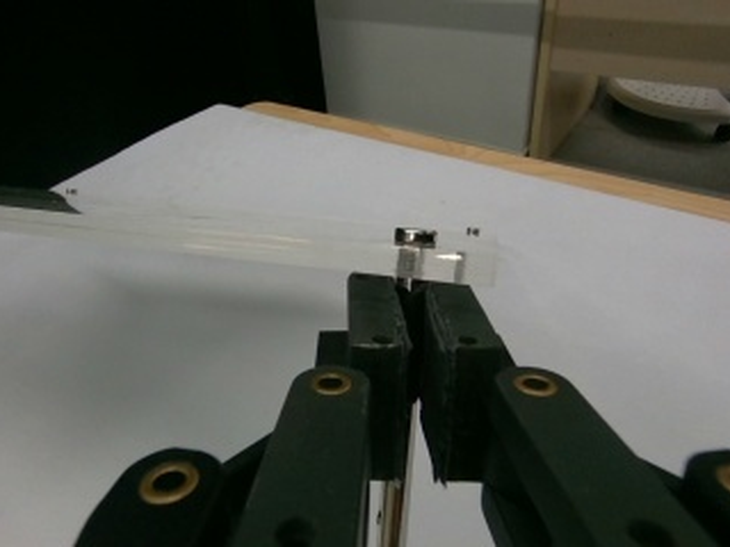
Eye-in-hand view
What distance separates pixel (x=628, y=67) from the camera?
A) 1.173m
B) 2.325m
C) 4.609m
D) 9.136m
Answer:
A
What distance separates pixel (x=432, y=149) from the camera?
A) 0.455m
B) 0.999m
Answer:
A
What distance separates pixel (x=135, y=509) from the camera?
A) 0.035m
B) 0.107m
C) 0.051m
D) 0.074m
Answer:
C
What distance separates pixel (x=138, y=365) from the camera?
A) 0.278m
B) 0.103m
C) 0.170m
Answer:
A
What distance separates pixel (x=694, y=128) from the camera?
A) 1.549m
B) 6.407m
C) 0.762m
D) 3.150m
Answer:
A
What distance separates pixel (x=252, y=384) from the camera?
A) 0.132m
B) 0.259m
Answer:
B
